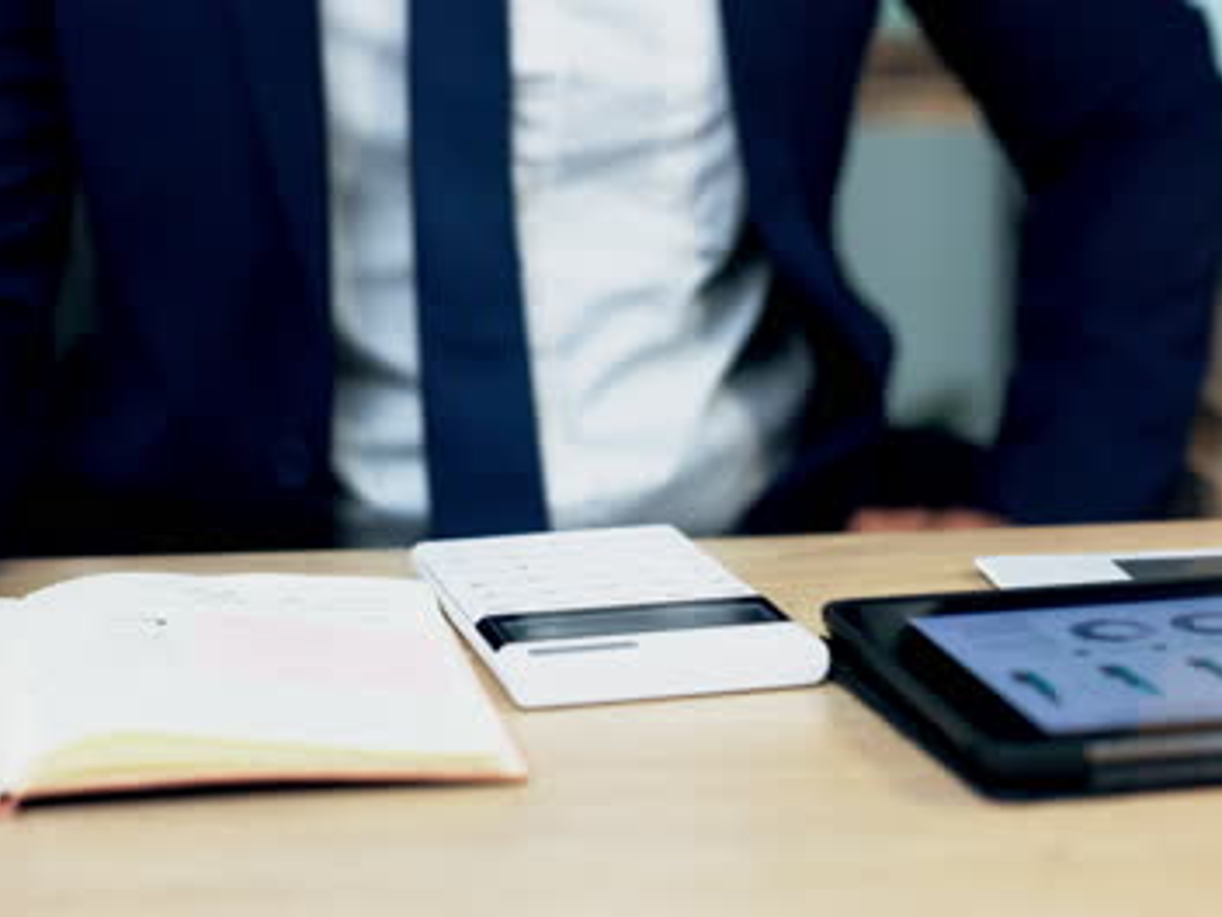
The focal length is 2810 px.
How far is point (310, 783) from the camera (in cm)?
81.7
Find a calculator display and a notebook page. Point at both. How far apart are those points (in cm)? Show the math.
Calculator display: at (626, 620), depth ~ 90.7 cm
Notebook page: at (255, 665), depth ~ 86.2 cm
Gap across the image ~ 11.7 cm
Depth gap = 90.7 - 86.2 = 4.5 cm
Straight-line distance = sqrt(gap across the image**2 + depth gap**2) = sqrt(11.7**2 + 4.5**2) = 12.5 cm
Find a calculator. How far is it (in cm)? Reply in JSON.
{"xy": [612, 616], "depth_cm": 90.9}
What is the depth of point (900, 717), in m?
0.856
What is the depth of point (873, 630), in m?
0.889
